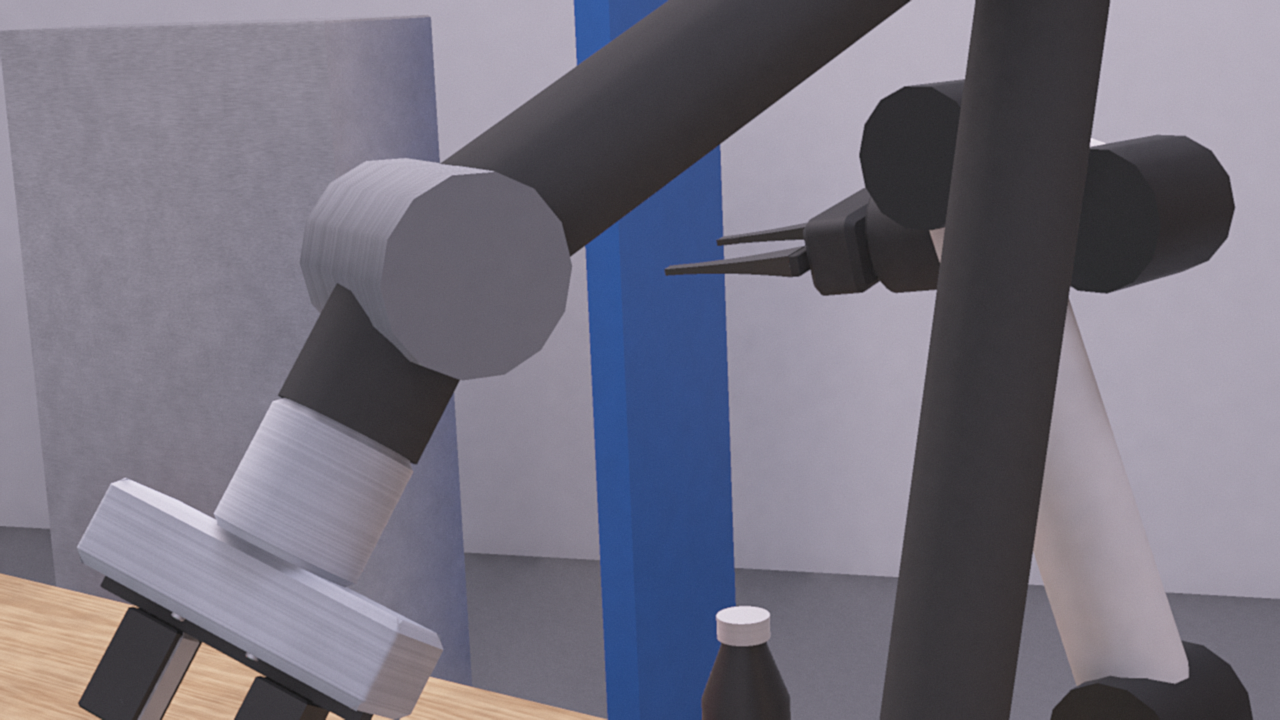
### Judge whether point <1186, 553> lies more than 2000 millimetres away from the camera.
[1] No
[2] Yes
2

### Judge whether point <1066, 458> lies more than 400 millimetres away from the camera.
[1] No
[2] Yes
2

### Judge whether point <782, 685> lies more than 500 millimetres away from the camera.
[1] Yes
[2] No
1

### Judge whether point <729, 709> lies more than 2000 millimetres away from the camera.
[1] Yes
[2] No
2

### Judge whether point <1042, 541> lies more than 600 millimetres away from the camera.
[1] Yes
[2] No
1

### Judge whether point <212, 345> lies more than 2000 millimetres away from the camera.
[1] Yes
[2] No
1

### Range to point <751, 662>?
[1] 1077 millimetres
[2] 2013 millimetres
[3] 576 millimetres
1

